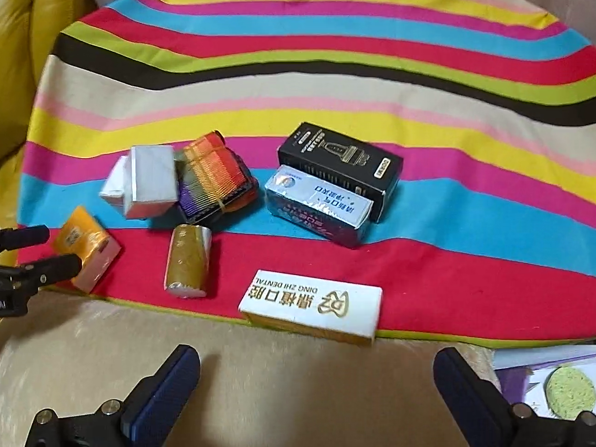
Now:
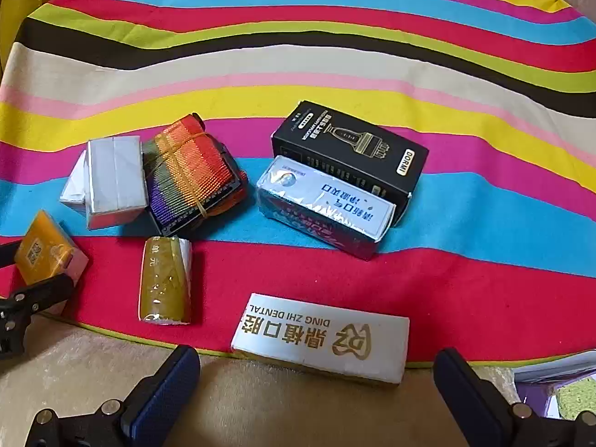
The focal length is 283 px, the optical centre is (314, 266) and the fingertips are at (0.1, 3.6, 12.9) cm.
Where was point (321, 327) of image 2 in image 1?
[310, 293]
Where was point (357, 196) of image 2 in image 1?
[342, 195]
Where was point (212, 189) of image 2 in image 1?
[230, 189]
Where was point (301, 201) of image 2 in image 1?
[298, 198]
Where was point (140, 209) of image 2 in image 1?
[171, 202]
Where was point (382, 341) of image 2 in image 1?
[358, 304]
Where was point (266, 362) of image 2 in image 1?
[265, 325]
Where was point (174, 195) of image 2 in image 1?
[199, 194]
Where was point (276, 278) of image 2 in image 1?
[278, 261]
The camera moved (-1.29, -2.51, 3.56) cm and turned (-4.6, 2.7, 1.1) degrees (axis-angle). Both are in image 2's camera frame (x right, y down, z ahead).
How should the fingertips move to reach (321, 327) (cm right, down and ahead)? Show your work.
Same point in image 1: (310, 293)
Lens distortion: small
With the camera's turn undone = (310, 293) rotated by (4.6, -2.7, -1.1) degrees = (297, 270)
Parallax in y = 270 - 327 = -57 px
Pixels from centre = 270 - 266 = 4 px
Depth = (focal length * move down - pixels from centre * move ahead) / parallax = (283 * (-2.51) - 4 * 3.56) / (-57) = (-710.33 - 14.24) / (-57) = -724.57 / (-57) = 12.7 cm
Right of the camera = (x - centre x) * depth / focal length = (321 - 314) * 12.7 / 283 = 0.3 cm
Down from the camera = (y - centre y) * depth / focal length = (327 - 266) * 12.7 / 283 = 2.7 cm
From the fingertips = (right, down, depth) - fingertips = (0.3, 2.7, 12.7) - (0.1, 3.6, 12.9) = (0.2, -0.9, -0.2) cm
Would the fingertips close on that exact spot? yes
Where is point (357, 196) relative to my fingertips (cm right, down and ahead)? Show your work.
Same point in image 1: (342, 195)
Lens distortion: small
With the camera's turn undone = (342, 195) rotated by (4.6, -2.7, -1.1) degrees = (327, 170)
Parallax in x = 327 - 357 = -30 px
Pixels from centre = 327 - 314 = 13 px
Depth = (focal length * move right - pixels from centre * move ahead) / parallax = (283 * (-1.29) - 13 * 3.56) / (-30) = (-365.07 - 46.28) / (-30) = -411.35 / (-30) = 13.7 cm
Right of the camera = (x - centre x) * depth / focal length = (357 - 314) * 13.7 / 283 = 2.1 cm
Down from the camera = (y - centre y) * depth / focal length = (196 - 266) * 13.7 / 283 = -3.4 cm
From the fingertips = (right, down, depth) - fingertips = (2.1, -3.4, 13.7) - (0.1, 3.6, 12.9) = (2.0, -7.0, 0.8) cm
Would the fingertips close on that exact spot? no
